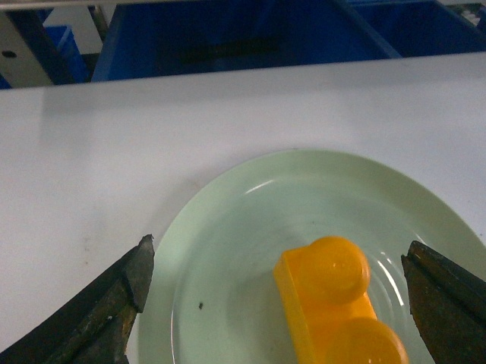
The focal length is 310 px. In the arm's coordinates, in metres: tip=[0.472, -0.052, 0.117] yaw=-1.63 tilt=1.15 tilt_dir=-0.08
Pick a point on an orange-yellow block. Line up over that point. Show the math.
Orange-yellow block: at (321, 277)
Going straight down, the gripper lands at: (266, 311)
Gap right in the image ≈ 0.019 m
Gap up in the image ≈ 0.000 m
Image right, in the arm's axes = (cos(yaw), sin(yaw)) = (cos(-1.63), sin(-1.63)) = (-0.059, -0.998)
Image up, in the arm's axes = (-sin(yaw), cos(yaw)) = (0.998, -0.059)
Move = gap right * image right + gap up * image up = 0.019 * (-0.059, -0.998) + 0.000 * (0.998, -0.059) = (-0.001, -0.019) m
Goal = tip + move = (0.472, -0.052) + (-0.001, -0.019) = (0.471, -0.071) m
Distance to move = sqrt((-0.001)^2 + (-0.019)^2) = 0.019 m
Lined up to begin with (within 0.02 m)? 0.019 < 0.02, so yes
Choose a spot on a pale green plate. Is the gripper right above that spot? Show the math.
Pale green plate: at (215, 311)
Going straight down, the gripper lands at: (266, 311)
Gap right in the image ≈ -0.027 m
Gap up in the image ≈ 0.000 m
Image right, in the arm's axes = (cos(yaw), sin(yaw)) = (cos(-1.63), sin(-1.63)) = (-0.059, -0.998)
Image up, in the arm's axes = (-sin(yaw), cos(yaw)) = (0.998, -0.059)
Move = gap right * image right + gap up * image up = -0.027 * (-0.059, -0.998) + 0.000 * (0.998, -0.059) = (0.002, 0.027) m
Goal = tip + move = (0.472, -0.052) + (0.002, 0.027) = (0.474, -0.025) m
Distance to move = sqrt(0.002^2 + 0.027^2) = 0.027 m
Lined up (within 0.02 m)? 0.027 >= 0.02, so no
